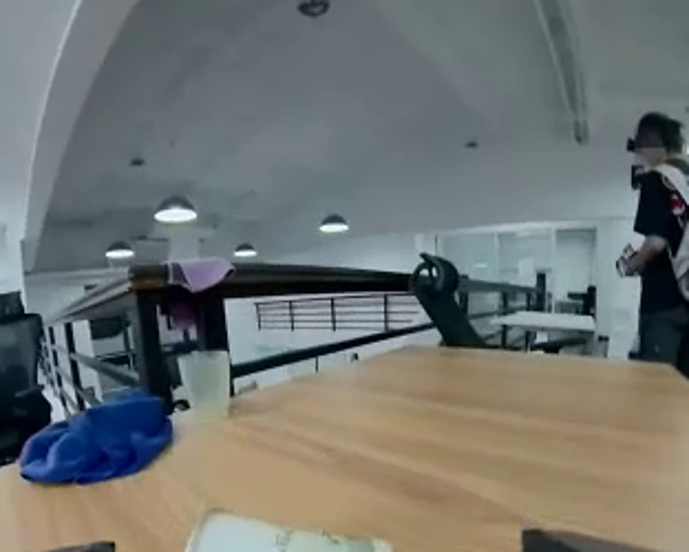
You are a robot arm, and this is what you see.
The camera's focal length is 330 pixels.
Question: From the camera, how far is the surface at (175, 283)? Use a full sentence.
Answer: The surface at (175, 283) is at a depth of 607 mm.

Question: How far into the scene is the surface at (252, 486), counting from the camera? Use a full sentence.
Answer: The camera is separated from the surface at (252, 486) by 252 mm.

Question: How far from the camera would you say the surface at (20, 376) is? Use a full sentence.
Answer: The surface at (20, 376) lies at roughly 1314 mm from the camera.

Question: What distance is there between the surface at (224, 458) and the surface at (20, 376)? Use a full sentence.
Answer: A string stretched from the surface at (224, 458) to the surface at (20, 376) would measure 1936 mm.

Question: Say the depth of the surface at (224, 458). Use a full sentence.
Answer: Relative to the camera, the surface at (224, 458) sits at a depth of 312 mm.

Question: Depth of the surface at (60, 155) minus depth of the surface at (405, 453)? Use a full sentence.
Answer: The surface at (60, 155) is more remote from the camera than the surface at (405, 453) by 1720 mm.

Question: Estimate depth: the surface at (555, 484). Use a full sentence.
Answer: In this image, the depth of the surface at (555, 484) is roughly 228 mm.

